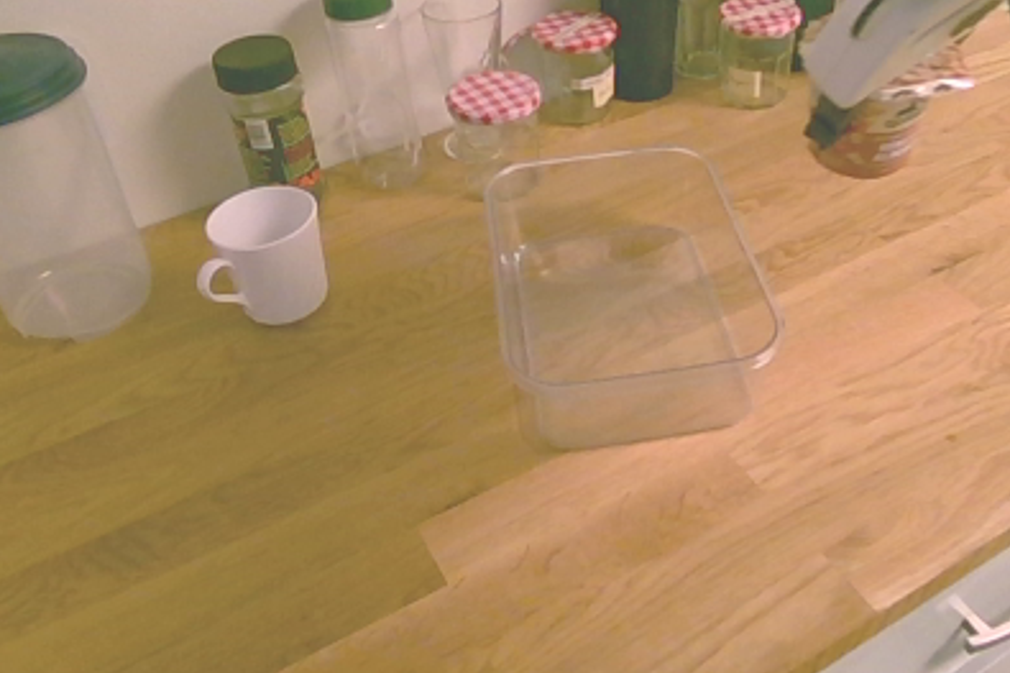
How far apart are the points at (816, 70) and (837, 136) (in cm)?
10.8
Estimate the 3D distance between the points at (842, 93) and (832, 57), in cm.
2.0
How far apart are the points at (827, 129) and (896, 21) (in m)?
0.156
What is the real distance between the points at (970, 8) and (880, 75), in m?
0.064
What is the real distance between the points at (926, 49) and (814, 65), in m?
0.067
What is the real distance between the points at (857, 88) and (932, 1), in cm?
5.8
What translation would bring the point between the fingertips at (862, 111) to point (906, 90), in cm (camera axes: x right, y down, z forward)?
3.2, -1.5, 0.9
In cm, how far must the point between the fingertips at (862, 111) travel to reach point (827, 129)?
4.6
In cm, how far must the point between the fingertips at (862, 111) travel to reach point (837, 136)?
4.8
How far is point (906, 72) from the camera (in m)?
0.676
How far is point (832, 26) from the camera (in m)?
0.519
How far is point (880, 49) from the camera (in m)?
0.503
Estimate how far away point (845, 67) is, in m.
0.524
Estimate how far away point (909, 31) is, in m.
0.496
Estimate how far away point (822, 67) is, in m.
0.537
